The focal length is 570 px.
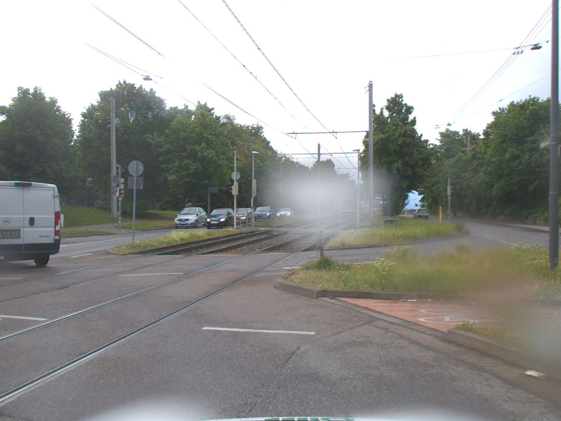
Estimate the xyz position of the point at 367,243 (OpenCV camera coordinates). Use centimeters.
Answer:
(346, 125, 2262)

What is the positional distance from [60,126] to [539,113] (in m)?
42.2

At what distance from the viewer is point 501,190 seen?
5829 cm

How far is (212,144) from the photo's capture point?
54474mm

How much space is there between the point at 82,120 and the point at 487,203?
4718 centimetres

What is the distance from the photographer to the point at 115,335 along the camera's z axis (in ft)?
23.3

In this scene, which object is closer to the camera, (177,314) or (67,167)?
(177,314)

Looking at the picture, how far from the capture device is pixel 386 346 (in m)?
6.38

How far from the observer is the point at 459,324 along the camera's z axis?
7.22 m

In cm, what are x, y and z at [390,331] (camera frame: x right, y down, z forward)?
(138, 144, 710)

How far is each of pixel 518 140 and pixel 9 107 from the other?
4639 cm

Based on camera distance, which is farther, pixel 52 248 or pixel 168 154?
pixel 168 154

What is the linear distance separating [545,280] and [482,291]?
1186 mm

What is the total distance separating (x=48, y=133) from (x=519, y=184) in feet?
132

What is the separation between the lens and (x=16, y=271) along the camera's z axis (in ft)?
47.9

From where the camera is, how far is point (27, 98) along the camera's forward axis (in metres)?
41.6

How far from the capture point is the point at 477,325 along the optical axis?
21.3 ft

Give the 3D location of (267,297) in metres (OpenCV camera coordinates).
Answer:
(-0.23, 1.44, 9.89)

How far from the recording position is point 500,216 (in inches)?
2467

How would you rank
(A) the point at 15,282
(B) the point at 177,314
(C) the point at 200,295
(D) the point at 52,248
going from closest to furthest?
(B) the point at 177,314
(C) the point at 200,295
(A) the point at 15,282
(D) the point at 52,248

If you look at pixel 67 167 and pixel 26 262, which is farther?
pixel 67 167

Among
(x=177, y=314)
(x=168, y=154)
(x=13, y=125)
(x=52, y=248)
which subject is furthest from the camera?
(x=168, y=154)

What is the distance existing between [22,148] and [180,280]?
3159 cm
